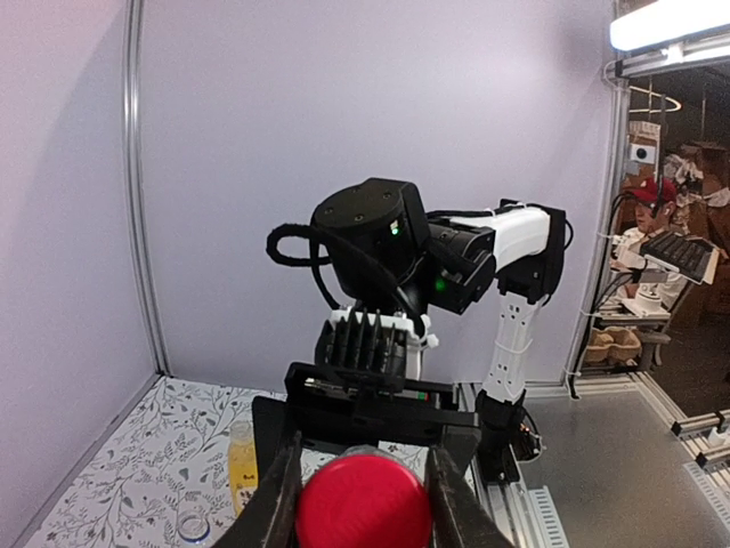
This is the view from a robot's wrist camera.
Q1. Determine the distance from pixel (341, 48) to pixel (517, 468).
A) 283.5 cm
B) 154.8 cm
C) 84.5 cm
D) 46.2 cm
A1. C

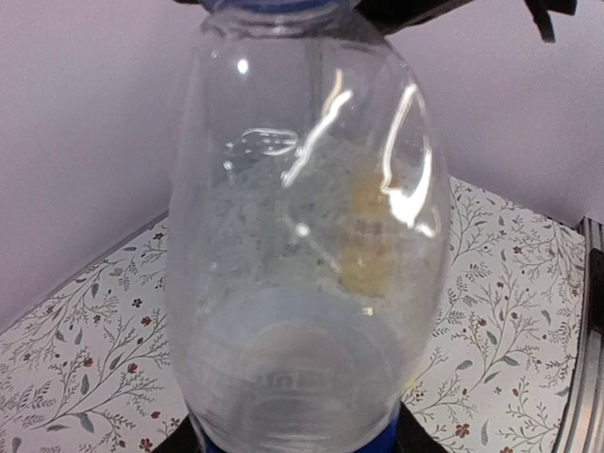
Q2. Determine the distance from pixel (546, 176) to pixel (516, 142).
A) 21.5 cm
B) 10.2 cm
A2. B

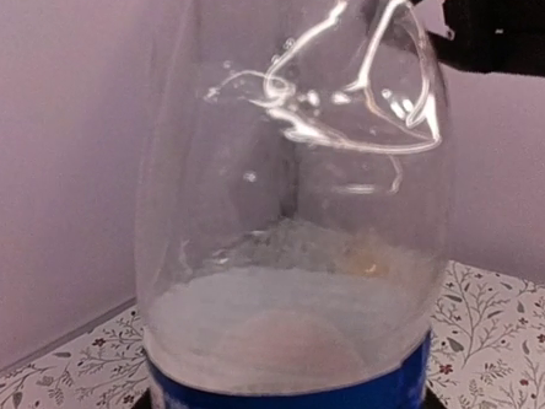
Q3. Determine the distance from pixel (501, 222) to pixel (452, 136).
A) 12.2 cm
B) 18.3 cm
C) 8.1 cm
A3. B

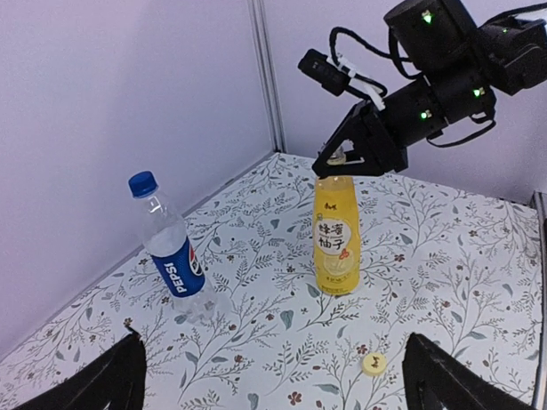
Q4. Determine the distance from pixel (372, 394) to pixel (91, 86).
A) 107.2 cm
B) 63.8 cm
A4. B

